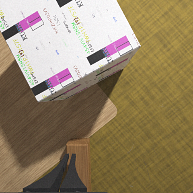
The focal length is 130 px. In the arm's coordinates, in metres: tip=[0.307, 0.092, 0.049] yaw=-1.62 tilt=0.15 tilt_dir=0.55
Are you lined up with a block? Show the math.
Block: pixel (81, 159)
Where the gripper would land: (74, 148)
Offset right in the picture ~ 0.010 m
Offset up in the picture ~ -0.015 m
Picture right, in the arm's axes = (cos(yaw), sin(yaw)) = (cos(-1.62), sin(-1.62)) = (-0.049, -0.999)
Picture up, in the arm's axes = (-sin(yaw), cos(yaw)) = (0.999, -0.049)
Move = offset right * picture right + offset up * picture up = 0.010 * (-0.049, -0.999) + (-0.015) * (0.999, -0.049) = (-0.015, -0.009) m
New position = tip + move = (0.307, 0.092) + (-0.015, -0.009) = (0.292, 0.083) m
Length of the move = sqrt((-0.015)**2 + (-0.009)**2) = 0.017 m
Lined up (within 0.02 m)? 0.017 < 0.02, so yes
